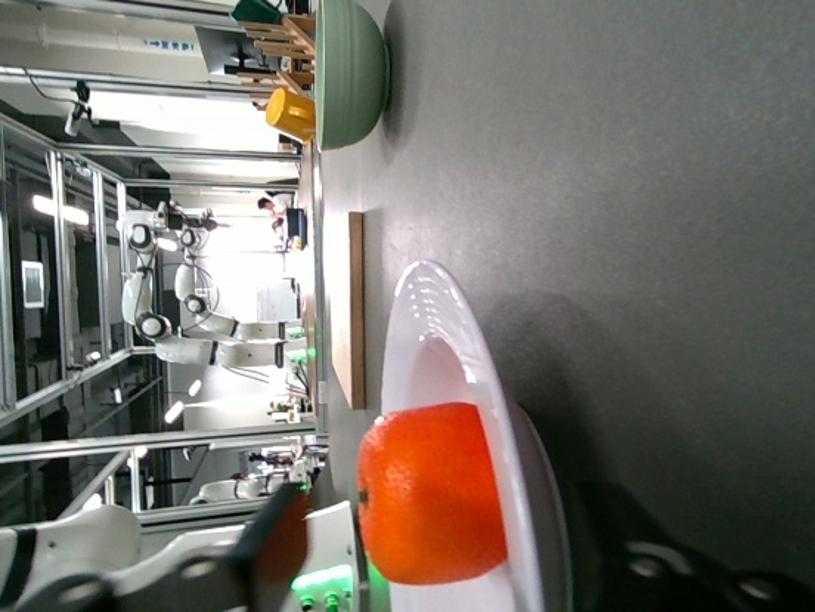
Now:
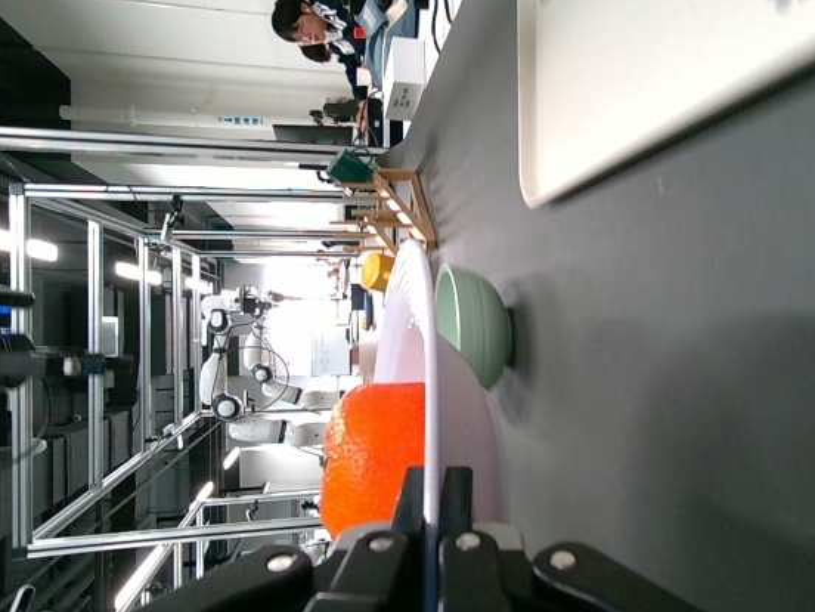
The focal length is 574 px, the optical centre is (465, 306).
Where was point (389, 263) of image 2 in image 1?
[299, 102]
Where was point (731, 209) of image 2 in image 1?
out of view
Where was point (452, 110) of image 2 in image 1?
out of view
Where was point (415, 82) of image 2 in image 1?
out of view
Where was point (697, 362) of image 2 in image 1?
out of view
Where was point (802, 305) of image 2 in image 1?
out of view
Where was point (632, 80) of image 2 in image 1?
out of view
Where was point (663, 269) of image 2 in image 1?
out of view
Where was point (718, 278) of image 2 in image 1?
out of view
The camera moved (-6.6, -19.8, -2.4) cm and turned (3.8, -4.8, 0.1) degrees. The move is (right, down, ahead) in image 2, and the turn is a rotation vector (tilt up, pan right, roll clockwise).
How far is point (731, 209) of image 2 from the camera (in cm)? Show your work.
Match in image 1: out of view, so can't triangulate
Depth: about 23.0 cm
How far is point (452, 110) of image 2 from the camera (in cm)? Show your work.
Match in image 1: out of view, so can't triangulate
Depth: about 78.2 cm
